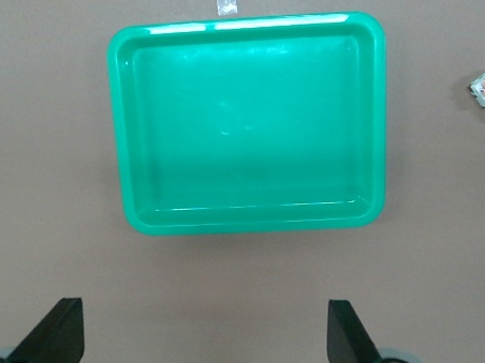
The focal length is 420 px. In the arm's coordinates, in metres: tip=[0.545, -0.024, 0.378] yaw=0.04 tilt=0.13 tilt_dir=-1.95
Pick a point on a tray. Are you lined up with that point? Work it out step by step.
Tray: pixel (247, 120)
Where the gripper would land: (240, 139)
Offset right in the picture ~ 0.009 m
Offset up in the picture ~ 0.025 m
Picture right, in the arm's axes = (cos(yaw), sin(yaw)) = (cos(0.04), sin(0.04)) = (0.999, 0.040)
Picture up, in the arm's axes = (-sin(yaw), cos(yaw)) = (-0.040, 0.999)
Move = offset right * picture right + offset up * picture up = 0.009 * (0.999, 0.040) + 0.025 * (-0.040, 0.999) = (0.008, 0.025) m
New position = tip + move = (0.545, -0.024) + (0.008, 0.025) = (0.553, 0.001) m
Distance to move = sqrt(0.008**2 + 0.025**2) = 0.026 m
Lined up (within 0.02 m)? 0.026 >= 0.02, so no
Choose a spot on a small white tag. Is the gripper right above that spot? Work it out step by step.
Small white tag: pixel (226, 0)
Where the gripper would land: (240, 139)
Offset right in the picture ~ -0.013 m
Offset up in the picture ~ 0.174 m
Picture right, in the arm's axes = (cos(yaw), sin(yaw)) = (cos(0.04), sin(0.04)) = (0.999, 0.040)
Picture up, in the arm's axes = (-sin(yaw), cos(yaw)) = (-0.040, 0.999)
Move = offset right * picture right + offset up * picture up = -0.013 * (0.999, 0.040) + 0.174 * (-0.040, 0.999) = (-0.020, 0.173) m
New position = tip + move = (0.545, -0.024) + (-0.020, 0.173) = (0.525, 0.149) m
Distance to move = sqrt((-0.020)**2 + 0.173**2) = 0.174 m
Lined up (within 0.02 m)? 0.174 >= 0.02, so no
